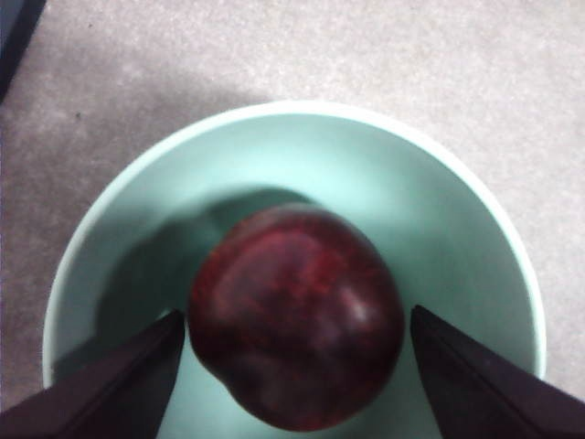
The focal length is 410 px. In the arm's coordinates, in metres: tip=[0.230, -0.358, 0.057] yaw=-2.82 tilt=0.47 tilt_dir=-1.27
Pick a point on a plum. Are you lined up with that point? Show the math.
Plum: at (297, 315)
Where the gripper would land: (302, 319)
Error right in the image ~ -0.002 m
Error up in the image ~ 0.005 m
Image right, in the arm's axes = (cos(yaw), sin(yaw)) = (cos(-2.82), sin(-2.82)) = (-0.949, -0.316)
Image up, in the arm's axes = (-sin(yaw), cos(yaw)) = (0.316, -0.949)
Move = error right * image right + error up * image up = -0.002 * (-0.949, -0.316) + 0.005 * (0.316, -0.949) = (0.003, -0.004) m
New position = tip + move = (0.230, -0.358) + (0.003, -0.004) = (0.233, -0.362) m
Length of the move = sqrt(0.003**2 + (-0.004)**2) = 0.005 m
Lined up (within 0.02 m)? 0.005 < 0.02, so yes
